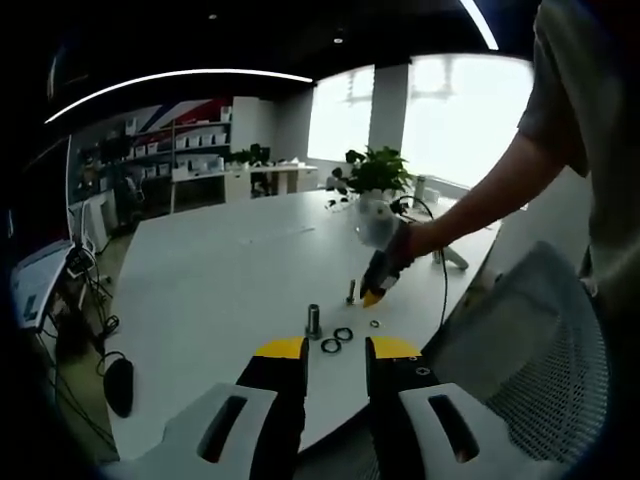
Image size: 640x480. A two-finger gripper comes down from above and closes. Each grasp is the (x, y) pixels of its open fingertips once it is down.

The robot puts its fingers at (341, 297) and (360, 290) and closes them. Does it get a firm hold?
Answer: Yes

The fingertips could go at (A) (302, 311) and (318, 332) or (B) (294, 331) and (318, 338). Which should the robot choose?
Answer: A

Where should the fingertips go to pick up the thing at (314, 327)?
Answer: [[298, 323], [328, 318]]

